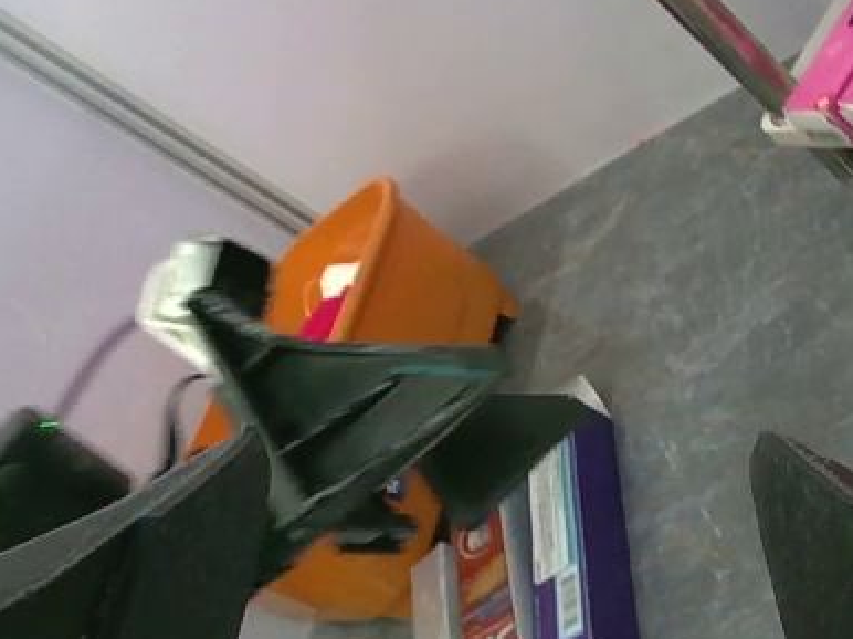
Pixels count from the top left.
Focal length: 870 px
[request] After a top-bottom mirror of this image, would the purple carton located at (584,598) sit in the left or right half?
[reply] right
[request] Is the purple carton located at (584,598)'s pixel x-coordinate greater than half the image width?
[reply] yes
